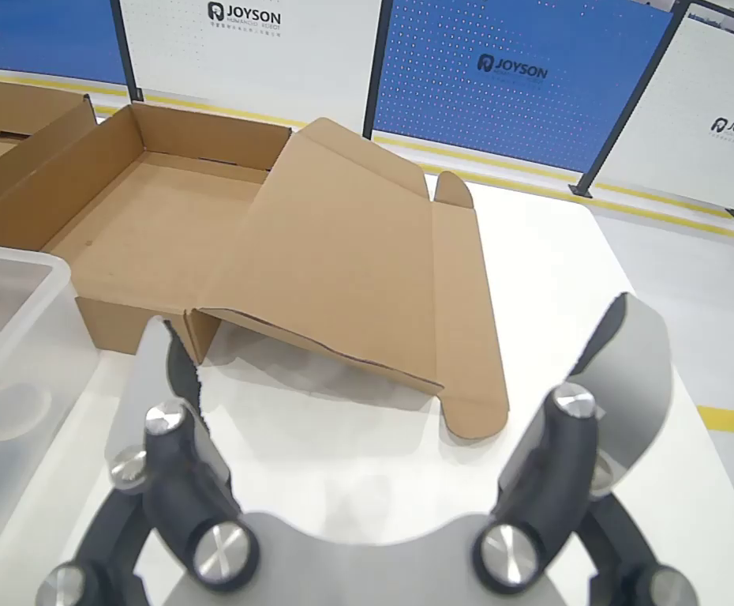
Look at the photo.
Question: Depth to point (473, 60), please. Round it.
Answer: About 201 centimeters.

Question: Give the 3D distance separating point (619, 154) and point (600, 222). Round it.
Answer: About 52 centimeters.

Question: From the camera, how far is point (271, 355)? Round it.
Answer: About 33 centimeters.

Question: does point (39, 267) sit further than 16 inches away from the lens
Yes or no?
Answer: No.

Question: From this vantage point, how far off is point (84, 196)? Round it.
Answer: About 41 centimeters.

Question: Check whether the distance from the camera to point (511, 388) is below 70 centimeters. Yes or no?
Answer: Yes.

